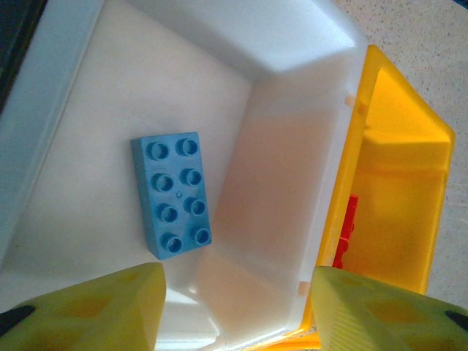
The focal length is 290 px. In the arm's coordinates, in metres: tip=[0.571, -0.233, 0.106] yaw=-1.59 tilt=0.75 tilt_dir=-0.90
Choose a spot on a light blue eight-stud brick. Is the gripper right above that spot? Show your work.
Light blue eight-stud brick: pixel (172, 194)
Spot straight below the gripper: (167, 240)
Error right in the picture ≈ 0.003 m
Error up in the picture ≈ 0.024 m
Picture right, in the arm's axes = (cos(yaw), sin(yaw)) = (cos(-1.59), sin(-1.59)) = (-0.019, -1.000)
Picture up, in the arm's axes = (-sin(yaw), cos(yaw)) = (1.000, -0.019)
Move = error right × picture right + error up × picture up = 0.003 × (-0.019, -1.000) + 0.024 × (1.000, -0.019) = (0.024, -0.003) m
Goal = tip + move = (0.571, -0.233) + (0.024, -0.003) = (0.595, -0.236) m
Distance to move = √(0.024² + (-0.003)²) = 0.024 m
Lined up (within 0.02 m)? 0.024 ≥ 0.02, so no
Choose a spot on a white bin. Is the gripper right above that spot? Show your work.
White bin: pixel (285, 175)
Spot straight below the gripper: (167, 240)
Error right in the picture ≈ 0.049 m
Error up in the picture ≈ 0.033 m
Picture right, in the arm's axes = (cos(yaw), sin(yaw)) = (cos(-1.59), sin(-1.59)) = (-0.019, -1.000)
Picture up, in the arm's axes = (-sin(yaw), cos(yaw)) = (1.000, -0.019)
Move = error right × picture right + error up × picture up = 0.049 × (-0.019, -1.000) + 0.033 × (1.000, -0.019) = (0.032, -0.050) m
Goal = tip + move = (0.571, -0.233) + (0.032, -0.050) = (0.603, -0.283) m
Distance to move = √(0.032² + (-0.050)²) = 0.059 m
Lined up (within 0.02 m)? 0.059 ≥ 0.02, so no
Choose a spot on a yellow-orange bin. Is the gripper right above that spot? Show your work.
Yellow-orange bin: pixel (387, 183)
Spot straight below the gripper: (167, 240)
Error right in the picture ≈ 0.175 m
Error up in the picture ≈ 0.024 m
Picture right, in the arm's axes = (cos(yaw), sin(yaw)) = (cos(-1.59), sin(-1.59)) = (-0.019, -1.000)
Picture up, in the arm's axes = (-sin(yaw), cos(yaw)) = (1.000, -0.019)
Move = error right × picture right + error up × picture up = 0.175 × (-0.019, -1.000) + 0.024 × (1.000, -0.019) = (0.021, -0.175) m
Goal = tip + move = (0.571, -0.233) + (0.021, -0.175) = (0.592, -0.408) m
Distance to move = √(0.021² + (-0.175)²) = 0.176 m
Lined up (within 0.02 m)? 0.176 ≥ 0.02, so no
